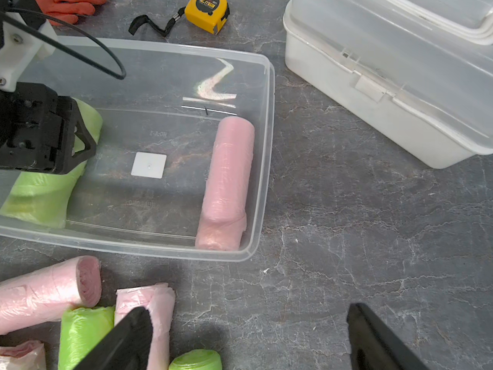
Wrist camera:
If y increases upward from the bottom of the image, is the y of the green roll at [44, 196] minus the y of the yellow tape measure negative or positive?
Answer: Negative.
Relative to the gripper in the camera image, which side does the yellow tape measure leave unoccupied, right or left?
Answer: Right.
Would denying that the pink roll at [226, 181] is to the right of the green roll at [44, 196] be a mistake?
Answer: Yes.
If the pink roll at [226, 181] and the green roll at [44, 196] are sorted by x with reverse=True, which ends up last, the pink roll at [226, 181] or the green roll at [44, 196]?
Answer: The green roll.
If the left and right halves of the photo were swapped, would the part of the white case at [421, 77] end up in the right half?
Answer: No.
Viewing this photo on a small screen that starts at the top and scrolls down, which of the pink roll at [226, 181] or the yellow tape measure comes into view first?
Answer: The yellow tape measure.
